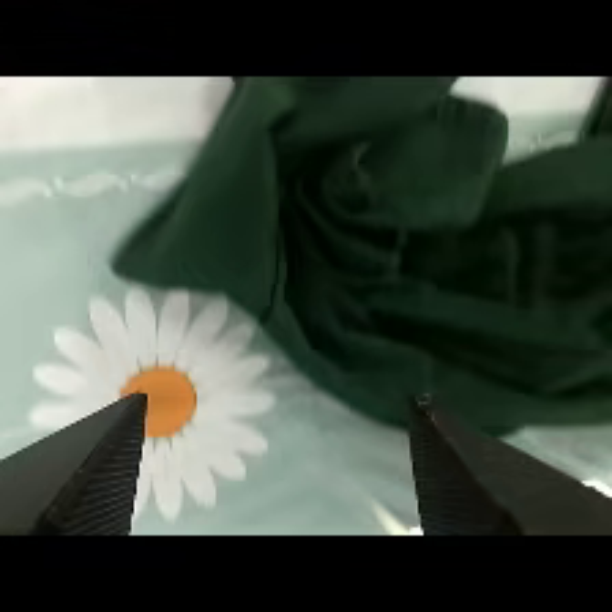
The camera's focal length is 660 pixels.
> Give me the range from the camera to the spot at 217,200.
12.6 inches
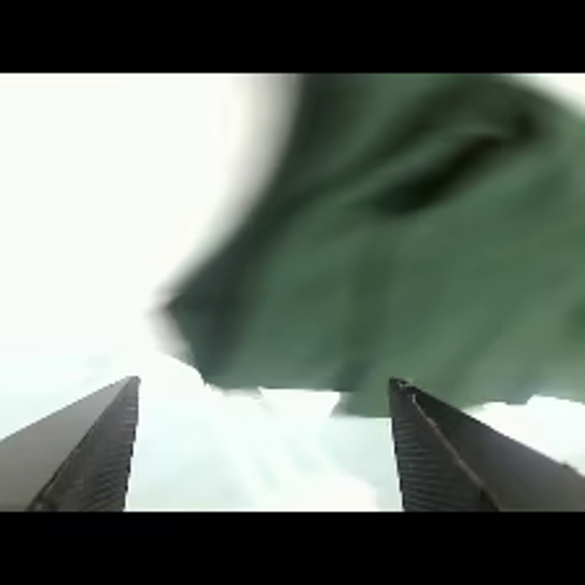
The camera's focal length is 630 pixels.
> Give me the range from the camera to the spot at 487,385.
16.0 inches
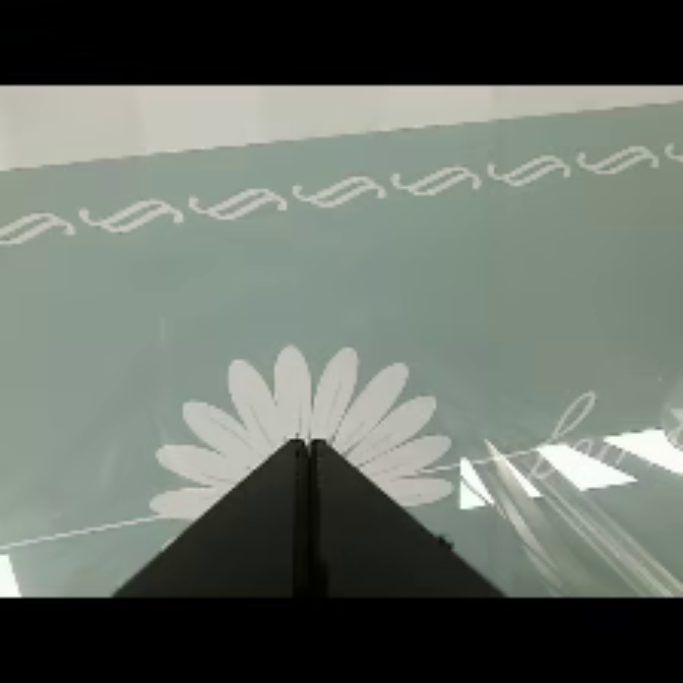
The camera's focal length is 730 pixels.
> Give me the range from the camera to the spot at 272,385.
10.7 inches
